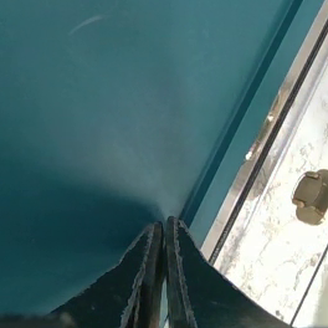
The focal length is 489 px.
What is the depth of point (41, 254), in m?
0.135
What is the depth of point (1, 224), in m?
0.129
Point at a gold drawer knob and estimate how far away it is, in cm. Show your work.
Position in the image: (317, 195)
Edge pixels: (300, 221), (327, 168)
Size in the image = sqrt((327 - 300)**2 + (221 - 168)**2) = 59 px
Actual size ~ 4.0 cm
Distance from the camera = focal length * actual size / size in the image = 489 * 4.0 / 59 = 33.2 cm
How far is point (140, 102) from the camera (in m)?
0.140
